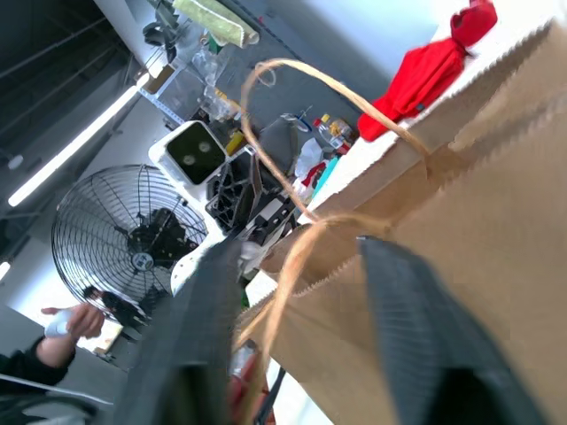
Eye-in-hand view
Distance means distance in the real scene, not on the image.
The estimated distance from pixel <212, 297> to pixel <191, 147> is 8.2 inches.
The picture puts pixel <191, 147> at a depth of 10.3 inches.
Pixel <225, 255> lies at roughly 3.3 inches from the camera.
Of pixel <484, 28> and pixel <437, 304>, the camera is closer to pixel <437, 304>.
